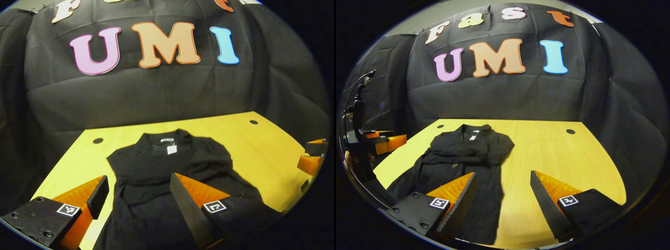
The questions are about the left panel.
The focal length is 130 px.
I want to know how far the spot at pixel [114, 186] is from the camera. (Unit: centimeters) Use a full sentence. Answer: Looking through the camera, the spot at pixel [114, 186] is about 27.6cm away.
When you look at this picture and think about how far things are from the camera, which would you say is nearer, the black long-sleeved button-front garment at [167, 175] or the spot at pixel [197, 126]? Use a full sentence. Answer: In this photo, of the black long-sleeved button-front garment at [167, 175] and the spot at pixel [197, 126], the one closer to the camera is the black long-sleeved button-front garment at [167, 175].
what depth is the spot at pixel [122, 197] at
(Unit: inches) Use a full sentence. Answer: In this image, the depth of the spot at pixel [122, 197] is roughly 9.6in.
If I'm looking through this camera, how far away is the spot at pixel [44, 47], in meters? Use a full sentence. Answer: The z-distance from the camera to the spot at pixel [44, 47] is 0.357m.
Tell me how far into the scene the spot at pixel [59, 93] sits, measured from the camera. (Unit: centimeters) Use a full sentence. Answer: The spot at pixel [59, 93] appears at a camera distance of 51.3cm.
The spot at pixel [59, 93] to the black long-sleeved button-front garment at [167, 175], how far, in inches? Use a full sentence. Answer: A straight line from the spot at pixel [59, 93] to the black long-sleeved button-front garment at [167, 175] would be 28.5in long.
